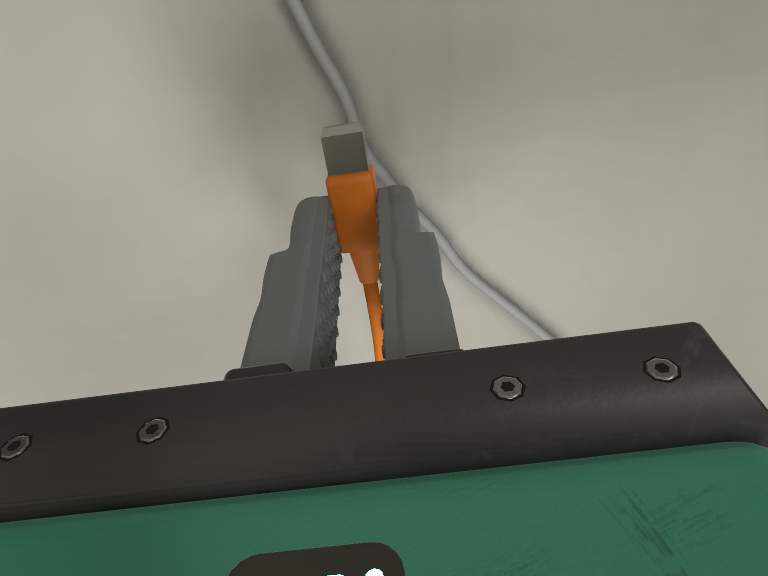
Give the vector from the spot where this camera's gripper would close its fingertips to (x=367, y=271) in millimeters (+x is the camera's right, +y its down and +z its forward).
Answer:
(3, 16, 2)

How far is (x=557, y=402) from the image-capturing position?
6.9 centimetres

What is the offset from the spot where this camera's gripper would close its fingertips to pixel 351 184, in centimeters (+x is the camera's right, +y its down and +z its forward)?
(-0.1, -0.8, -1.2)

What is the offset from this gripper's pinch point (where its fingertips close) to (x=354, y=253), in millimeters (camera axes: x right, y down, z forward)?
(-1, 11, -1)

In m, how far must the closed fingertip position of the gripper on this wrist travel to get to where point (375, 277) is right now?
0.019

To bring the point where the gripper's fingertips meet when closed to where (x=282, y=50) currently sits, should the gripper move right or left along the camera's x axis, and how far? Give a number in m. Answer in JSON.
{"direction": "left", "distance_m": 0.029}

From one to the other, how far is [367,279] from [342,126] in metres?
0.047

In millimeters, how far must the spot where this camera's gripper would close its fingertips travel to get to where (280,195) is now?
66

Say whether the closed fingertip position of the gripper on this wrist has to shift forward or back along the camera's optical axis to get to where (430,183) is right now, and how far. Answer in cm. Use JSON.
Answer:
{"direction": "forward", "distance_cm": 5.2}

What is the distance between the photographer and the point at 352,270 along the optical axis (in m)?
0.234

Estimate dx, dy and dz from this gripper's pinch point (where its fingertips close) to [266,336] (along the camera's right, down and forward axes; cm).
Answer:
(-1.6, 3.1, -5.5)

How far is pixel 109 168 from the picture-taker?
0.693ft

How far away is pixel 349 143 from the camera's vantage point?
14.8 centimetres

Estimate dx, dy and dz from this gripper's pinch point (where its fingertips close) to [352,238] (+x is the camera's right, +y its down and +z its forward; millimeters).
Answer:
(-2, 6, -5)

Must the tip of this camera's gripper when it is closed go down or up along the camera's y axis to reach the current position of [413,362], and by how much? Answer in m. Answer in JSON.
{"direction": "down", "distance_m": 0.032}

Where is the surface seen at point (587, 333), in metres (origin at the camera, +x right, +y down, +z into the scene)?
(0.097, 0.022, 0.251)

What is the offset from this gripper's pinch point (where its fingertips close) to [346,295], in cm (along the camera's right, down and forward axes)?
(-0.9, 2.5, 7.7)

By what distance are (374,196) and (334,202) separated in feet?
0.039

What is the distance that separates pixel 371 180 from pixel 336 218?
0.015 metres

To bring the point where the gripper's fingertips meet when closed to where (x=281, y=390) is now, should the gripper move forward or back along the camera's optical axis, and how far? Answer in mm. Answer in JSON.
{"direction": "back", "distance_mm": 85}
